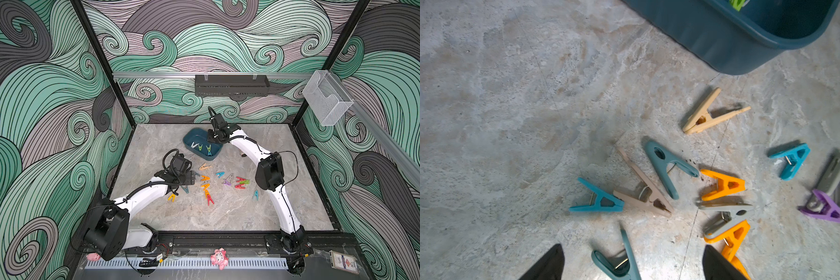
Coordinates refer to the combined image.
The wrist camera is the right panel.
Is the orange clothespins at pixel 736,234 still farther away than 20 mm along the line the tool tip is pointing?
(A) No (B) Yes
B
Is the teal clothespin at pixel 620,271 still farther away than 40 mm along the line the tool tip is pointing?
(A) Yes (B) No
B
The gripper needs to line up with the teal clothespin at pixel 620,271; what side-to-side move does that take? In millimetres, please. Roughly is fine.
Left: 12 mm
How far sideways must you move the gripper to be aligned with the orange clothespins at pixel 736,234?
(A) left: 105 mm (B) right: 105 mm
B
